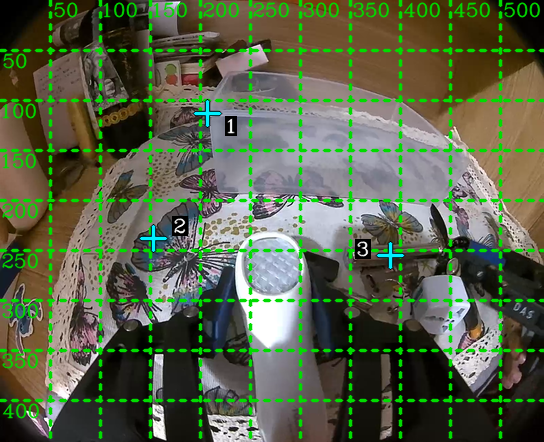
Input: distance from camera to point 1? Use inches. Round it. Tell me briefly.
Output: Relative to the camera, point 1 sits at a depth of 4 in.
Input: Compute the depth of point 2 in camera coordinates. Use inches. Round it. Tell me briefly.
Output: The range from the camera to point 2 is 5 in.
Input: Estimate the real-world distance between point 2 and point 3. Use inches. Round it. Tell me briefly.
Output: In the real scene, point 2 and point 3 are separated by 7 in, point to point.
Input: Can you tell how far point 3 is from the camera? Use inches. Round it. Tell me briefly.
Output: From where the picture was taken, point 3 is about 6 in away.
